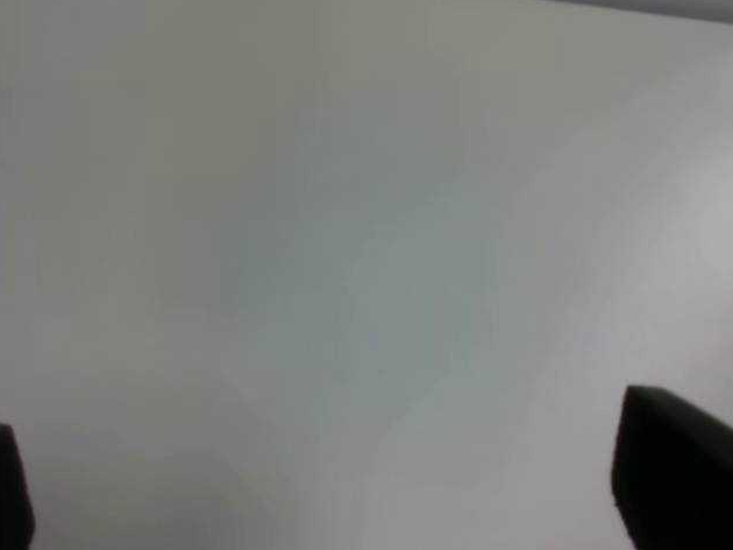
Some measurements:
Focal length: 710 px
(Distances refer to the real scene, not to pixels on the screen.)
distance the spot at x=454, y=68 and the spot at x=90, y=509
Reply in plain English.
Measured point to point, the spot at x=454, y=68 and the spot at x=90, y=509 are 40.5 cm apart.
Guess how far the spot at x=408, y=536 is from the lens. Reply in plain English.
The spot at x=408, y=536 has a depth from the camera of 36.0 cm.
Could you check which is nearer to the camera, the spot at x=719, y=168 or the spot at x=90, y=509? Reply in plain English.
Of the spot at x=719, y=168 and the spot at x=90, y=509, the camera is closer to the spot at x=90, y=509.
